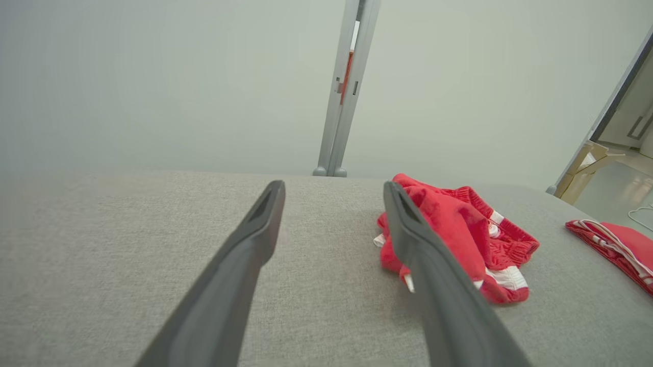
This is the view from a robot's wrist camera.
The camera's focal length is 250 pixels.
[request] How far from the camera would you say the pale wall at [153, 77] is in cm? No need to be exact.
[reply] 56
[request] The pale wall at [153, 77] to the spot at pixel [452, 71], how far in cm? No need to be exact.
[reply] 76
[request] Does the camera see the spot at pixel [171, 225] from a shorter distance than the spot at pixel [452, 71]? Yes or no?
[reply] yes
[request] how much farther is the spot at pixel [457, 23] compared to the spot at pixel [386, 334]
Use cm. No need to be exact.
[reply] 42
[request] Which one's further back, the spot at pixel [371, 155] or the spot at pixel [195, 102]?
[reply] spot at pixel [371, 155]
